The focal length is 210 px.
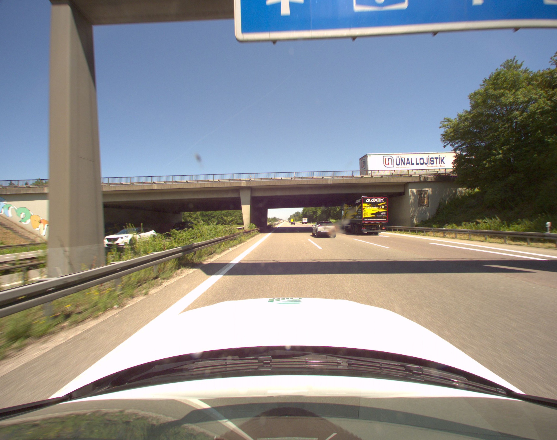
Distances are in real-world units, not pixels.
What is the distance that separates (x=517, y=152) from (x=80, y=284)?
28.0 metres

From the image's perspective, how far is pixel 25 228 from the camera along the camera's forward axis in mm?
24165

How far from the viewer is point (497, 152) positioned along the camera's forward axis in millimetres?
18553

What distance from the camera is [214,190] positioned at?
26.5 m

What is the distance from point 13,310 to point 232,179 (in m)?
24.6

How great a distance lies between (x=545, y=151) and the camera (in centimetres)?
1713

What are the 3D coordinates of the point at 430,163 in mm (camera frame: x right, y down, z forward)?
(20907, -7722, 29502)

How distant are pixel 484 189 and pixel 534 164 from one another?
5.22m

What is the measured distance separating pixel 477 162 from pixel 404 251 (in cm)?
1852

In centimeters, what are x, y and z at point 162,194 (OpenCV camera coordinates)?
(-1500, -293, 2601)

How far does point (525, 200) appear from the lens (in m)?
17.3

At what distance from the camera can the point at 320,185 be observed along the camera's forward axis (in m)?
26.9

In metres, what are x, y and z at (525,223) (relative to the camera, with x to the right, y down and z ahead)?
(17.01, 0.35, 14.57)

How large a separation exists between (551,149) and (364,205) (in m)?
13.6

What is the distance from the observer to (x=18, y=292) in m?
2.58

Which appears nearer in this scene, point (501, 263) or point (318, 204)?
point (501, 263)

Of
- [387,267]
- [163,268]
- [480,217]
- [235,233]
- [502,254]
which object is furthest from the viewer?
[480,217]

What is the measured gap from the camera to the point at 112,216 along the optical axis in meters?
31.1

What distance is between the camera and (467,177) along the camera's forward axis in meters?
21.9

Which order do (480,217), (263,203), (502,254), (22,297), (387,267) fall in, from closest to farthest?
(22,297) < (387,267) < (502,254) < (480,217) < (263,203)

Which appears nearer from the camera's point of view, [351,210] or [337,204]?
[351,210]

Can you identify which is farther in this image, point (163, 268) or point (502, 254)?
point (502, 254)

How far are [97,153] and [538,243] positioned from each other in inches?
837
